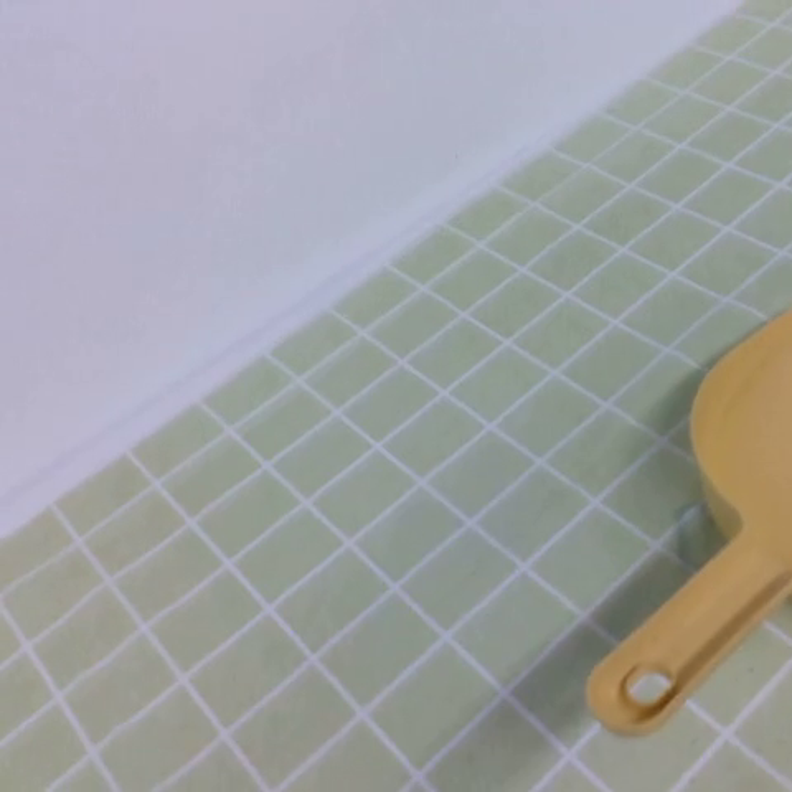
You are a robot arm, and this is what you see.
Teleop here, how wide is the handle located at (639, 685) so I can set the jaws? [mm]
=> 31 mm
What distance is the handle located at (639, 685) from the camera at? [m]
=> It's 0.38 m away.
